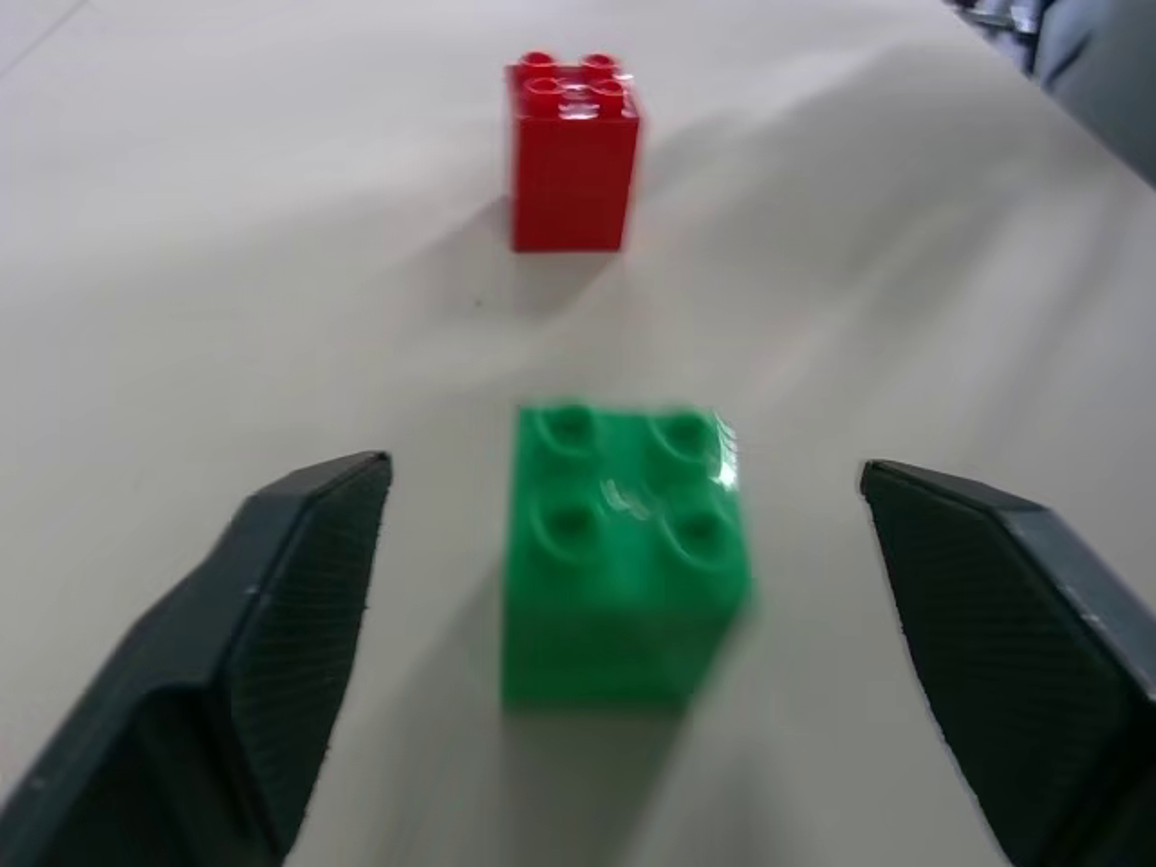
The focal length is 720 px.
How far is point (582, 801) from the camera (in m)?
0.10
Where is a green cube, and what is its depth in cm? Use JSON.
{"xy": [622, 551], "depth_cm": 9.2}
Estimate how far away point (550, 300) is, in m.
0.18
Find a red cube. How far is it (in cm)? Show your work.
Location: (573, 150)
Edge pixels: (576, 64), (576, 251)
Apparent span = 251 - 64 = 187 px
Actual span ≈ 4.8 cm
Distance from the camera = focal length × actual span / apparent span = 720 × 4.8 / 187 = 18.5 cm
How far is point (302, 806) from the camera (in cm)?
6.9
